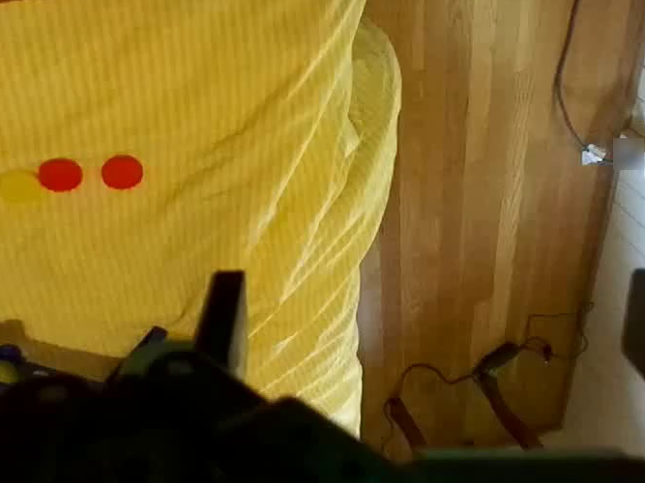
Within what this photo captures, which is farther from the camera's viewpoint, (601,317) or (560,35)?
(601,317)

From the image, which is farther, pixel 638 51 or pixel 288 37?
pixel 638 51

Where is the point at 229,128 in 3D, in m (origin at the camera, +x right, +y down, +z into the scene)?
(-0.073, -0.088, 0.548)

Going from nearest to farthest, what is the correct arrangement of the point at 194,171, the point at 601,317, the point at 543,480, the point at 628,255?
the point at 543,480 < the point at 194,171 < the point at 628,255 < the point at 601,317

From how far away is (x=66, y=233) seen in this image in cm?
57.4

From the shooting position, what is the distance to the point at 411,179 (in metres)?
1.705

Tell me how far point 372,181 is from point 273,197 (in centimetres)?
13.9

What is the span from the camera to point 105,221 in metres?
0.576

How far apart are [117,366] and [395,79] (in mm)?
397

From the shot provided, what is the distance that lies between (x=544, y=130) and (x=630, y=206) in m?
0.355

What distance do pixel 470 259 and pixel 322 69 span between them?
1452mm

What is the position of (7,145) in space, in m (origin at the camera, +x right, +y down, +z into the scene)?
(-0.232, -0.071, 0.515)

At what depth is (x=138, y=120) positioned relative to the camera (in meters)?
0.529

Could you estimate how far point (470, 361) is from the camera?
2.182m

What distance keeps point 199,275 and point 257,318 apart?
68mm

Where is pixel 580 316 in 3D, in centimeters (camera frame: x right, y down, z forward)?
(78.9, 22.8, 220.2)

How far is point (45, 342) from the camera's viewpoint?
62.5 cm

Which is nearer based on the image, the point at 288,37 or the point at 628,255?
the point at 288,37

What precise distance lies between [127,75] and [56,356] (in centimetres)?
27.5

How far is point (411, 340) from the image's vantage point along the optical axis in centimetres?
204.6

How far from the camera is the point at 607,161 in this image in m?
1.866

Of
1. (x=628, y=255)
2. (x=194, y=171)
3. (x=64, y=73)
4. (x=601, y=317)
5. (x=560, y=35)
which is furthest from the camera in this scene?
(x=601, y=317)

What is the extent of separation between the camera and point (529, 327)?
216.8 cm
